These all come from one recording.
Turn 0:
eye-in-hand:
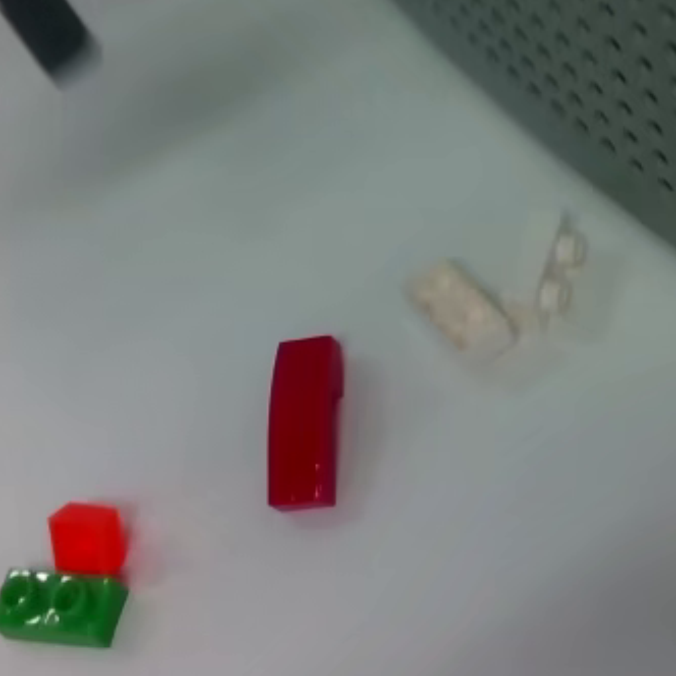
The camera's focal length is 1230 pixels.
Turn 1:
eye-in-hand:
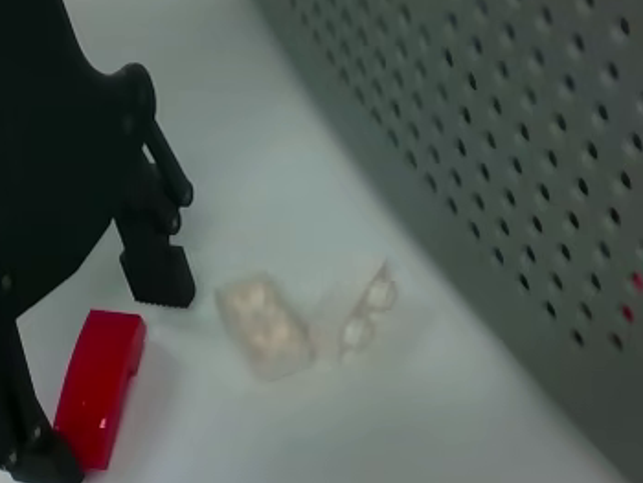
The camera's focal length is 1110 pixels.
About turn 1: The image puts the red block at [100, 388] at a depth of 11.8 inches.
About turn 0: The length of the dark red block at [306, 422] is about 1.8 inches.
